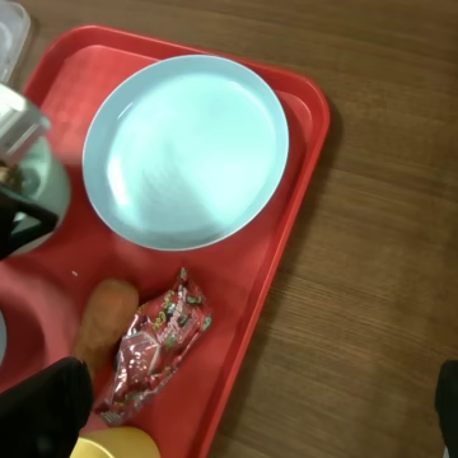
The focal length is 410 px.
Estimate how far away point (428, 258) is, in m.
0.330
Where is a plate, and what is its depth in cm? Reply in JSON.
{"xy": [186, 148], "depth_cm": 37.7}
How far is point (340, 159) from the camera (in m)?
0.362
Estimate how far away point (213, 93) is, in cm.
38.7
